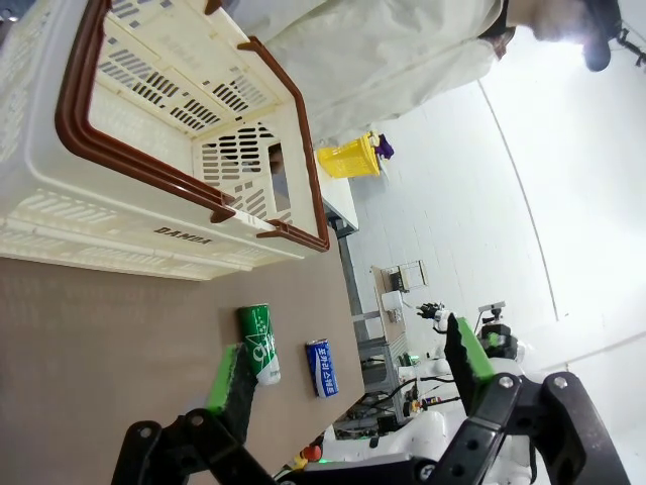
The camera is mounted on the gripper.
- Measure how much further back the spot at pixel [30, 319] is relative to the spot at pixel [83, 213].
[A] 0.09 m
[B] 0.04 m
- B
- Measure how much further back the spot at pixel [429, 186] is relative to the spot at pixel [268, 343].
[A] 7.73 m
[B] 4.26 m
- B
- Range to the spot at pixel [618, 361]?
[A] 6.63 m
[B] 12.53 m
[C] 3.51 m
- C
